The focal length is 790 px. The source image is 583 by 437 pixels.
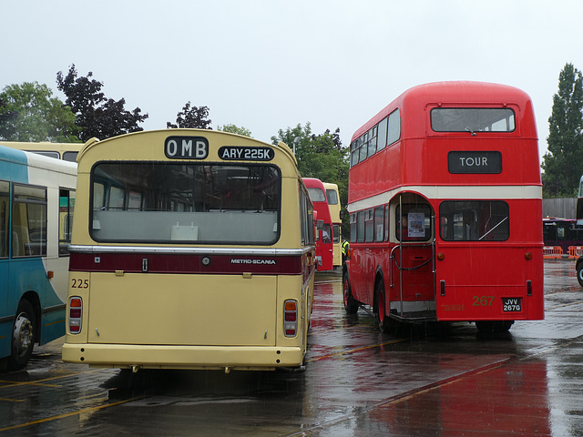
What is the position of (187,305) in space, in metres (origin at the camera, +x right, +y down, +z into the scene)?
(-1.13, 0.94, 8.62)

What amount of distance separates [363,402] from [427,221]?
6.69 metres

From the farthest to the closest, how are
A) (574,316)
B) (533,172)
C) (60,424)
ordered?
(574,316) → (533,172) → (60,424)

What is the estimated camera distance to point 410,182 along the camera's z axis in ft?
45.1

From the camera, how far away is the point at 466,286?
13.6 m

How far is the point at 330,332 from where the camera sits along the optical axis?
15.8 m

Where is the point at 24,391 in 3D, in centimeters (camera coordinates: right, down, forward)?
(-314, 204, 934)

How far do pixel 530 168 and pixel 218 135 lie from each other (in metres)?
6.81

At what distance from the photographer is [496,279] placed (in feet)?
44.6

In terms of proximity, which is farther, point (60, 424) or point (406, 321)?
point (406, 321)

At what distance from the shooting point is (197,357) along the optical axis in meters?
8.49

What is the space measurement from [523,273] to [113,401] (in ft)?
25.3

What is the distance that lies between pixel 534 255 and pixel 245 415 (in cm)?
736

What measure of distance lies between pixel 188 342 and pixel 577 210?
29.1m

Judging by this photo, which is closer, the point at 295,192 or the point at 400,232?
the point at 295,192

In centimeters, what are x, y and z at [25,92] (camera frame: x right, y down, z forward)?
(-1615, -765, 4816)

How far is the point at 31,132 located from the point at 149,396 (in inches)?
1551

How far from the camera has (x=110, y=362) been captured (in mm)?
8461

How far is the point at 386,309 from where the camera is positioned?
14.9m

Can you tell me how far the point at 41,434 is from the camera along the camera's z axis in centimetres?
720

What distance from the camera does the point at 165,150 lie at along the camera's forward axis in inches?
348

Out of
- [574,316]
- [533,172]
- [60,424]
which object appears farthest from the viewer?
[574,316]

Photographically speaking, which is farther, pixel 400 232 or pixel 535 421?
pixel 400 232
